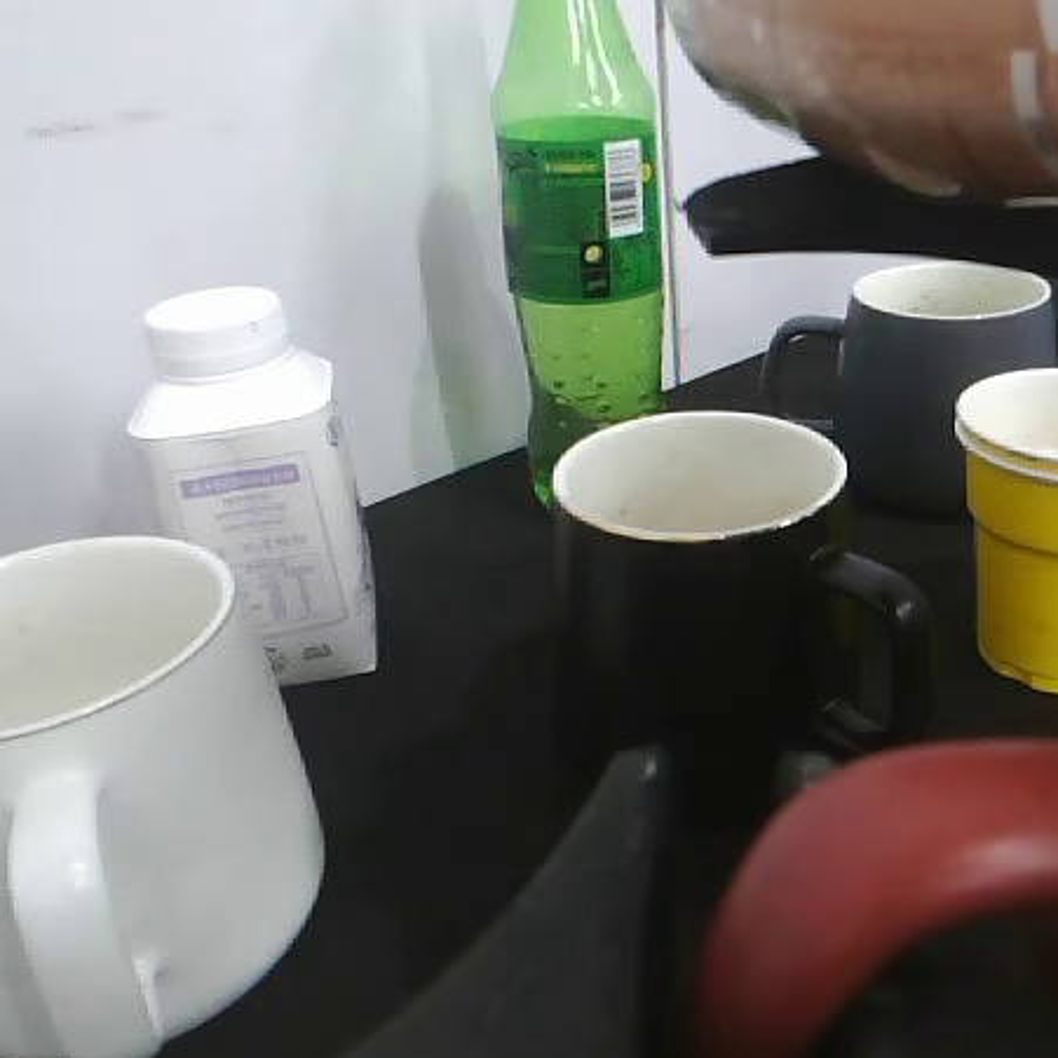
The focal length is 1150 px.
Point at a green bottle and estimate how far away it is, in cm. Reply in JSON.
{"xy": [578, 106], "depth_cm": 40.8}
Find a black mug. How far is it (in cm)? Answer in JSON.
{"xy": [711, 646], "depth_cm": 29.1}
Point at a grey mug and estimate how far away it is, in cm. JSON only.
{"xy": [925, 329], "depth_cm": 44.0}
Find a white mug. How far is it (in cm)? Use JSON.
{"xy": [134, 845], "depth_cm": 23.3}
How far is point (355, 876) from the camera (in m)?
0.30
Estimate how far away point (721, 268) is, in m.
0.61
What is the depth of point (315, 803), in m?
0.30
